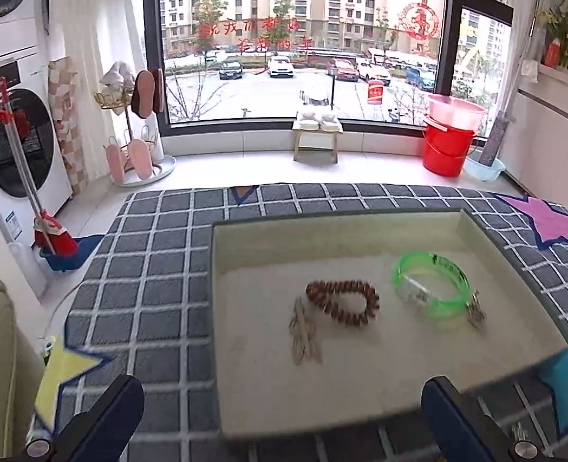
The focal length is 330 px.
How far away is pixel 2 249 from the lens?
2.397 feet

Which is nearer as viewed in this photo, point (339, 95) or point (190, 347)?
point (190, 347)

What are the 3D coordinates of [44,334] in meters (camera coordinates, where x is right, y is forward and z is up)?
(-0.810, 0.875, -0.315)

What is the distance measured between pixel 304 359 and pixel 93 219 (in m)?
1.493

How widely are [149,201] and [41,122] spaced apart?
4.499 feet

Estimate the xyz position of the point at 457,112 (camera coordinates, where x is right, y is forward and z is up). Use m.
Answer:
(0.957, 1.618, 0.694)

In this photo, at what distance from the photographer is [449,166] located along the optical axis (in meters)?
1.794

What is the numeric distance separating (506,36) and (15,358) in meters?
2.699

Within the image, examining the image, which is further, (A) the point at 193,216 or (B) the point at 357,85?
(B) the point at 357,85

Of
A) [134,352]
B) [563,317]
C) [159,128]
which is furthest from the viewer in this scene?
[159,128]

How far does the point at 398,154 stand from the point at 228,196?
74.05 inches

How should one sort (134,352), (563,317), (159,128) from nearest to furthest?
1. (134,352)
2. (563,317)
3. (159,128)

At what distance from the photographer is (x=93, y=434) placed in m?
0.064

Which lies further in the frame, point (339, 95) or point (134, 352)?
point (339, 95)

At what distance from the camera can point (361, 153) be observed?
6.638 ft

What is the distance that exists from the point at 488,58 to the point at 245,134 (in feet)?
5.557

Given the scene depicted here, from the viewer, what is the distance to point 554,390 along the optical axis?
192 mm

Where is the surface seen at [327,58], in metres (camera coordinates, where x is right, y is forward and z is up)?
(0.256, 1.797, 1.036)

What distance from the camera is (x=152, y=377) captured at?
0.700ft

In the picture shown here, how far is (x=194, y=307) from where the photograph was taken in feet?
0.891

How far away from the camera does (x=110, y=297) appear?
27.5 centimetres

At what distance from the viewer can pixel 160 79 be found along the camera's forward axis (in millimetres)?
1508

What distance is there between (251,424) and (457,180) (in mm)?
1981
